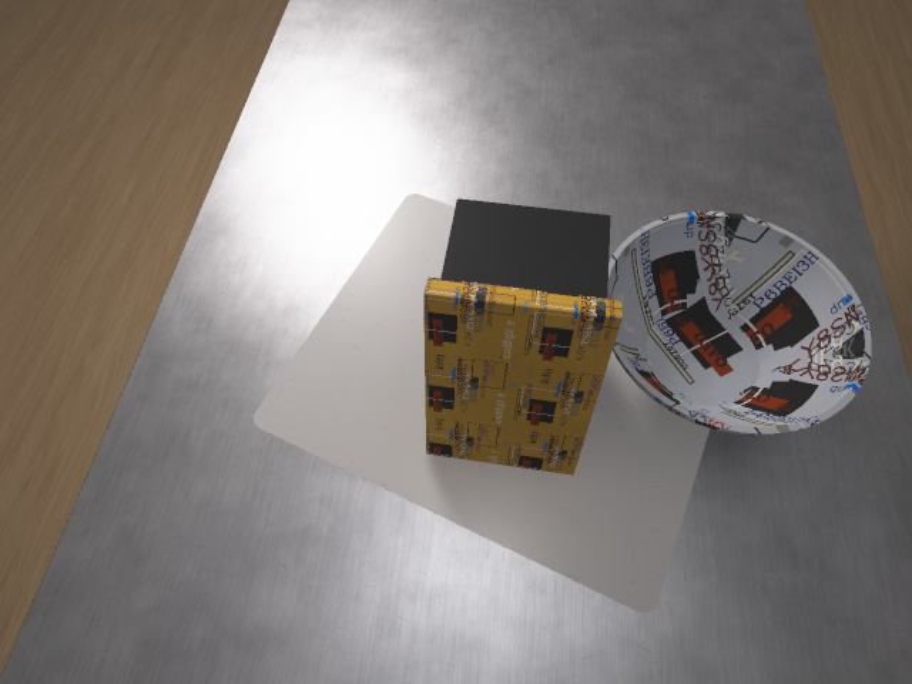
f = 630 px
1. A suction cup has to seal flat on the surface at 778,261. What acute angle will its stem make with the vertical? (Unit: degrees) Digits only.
60
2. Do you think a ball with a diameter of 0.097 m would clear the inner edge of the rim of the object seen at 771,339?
Yes
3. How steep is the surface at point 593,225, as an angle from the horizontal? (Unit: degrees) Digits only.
0
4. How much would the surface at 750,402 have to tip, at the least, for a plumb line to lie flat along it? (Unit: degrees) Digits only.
43
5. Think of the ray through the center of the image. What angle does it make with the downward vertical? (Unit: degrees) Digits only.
30
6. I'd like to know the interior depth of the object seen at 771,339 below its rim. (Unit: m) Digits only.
0.074
